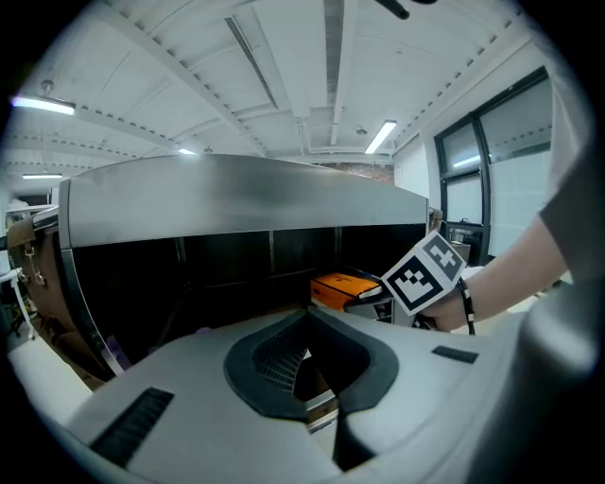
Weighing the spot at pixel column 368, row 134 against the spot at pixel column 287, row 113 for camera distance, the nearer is the spot at pixel column 287, row 113.
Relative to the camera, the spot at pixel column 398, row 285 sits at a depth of 16 centimetres.
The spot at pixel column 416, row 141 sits 220 centimetres from the camera.
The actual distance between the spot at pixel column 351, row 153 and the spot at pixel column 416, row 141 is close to 159 centimetres.
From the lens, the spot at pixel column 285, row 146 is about 330 centimetres away.
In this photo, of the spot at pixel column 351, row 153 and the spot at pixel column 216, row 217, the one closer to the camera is the spot at pixel column 216, row 217.
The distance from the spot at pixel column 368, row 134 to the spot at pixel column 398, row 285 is 373 centimetres.
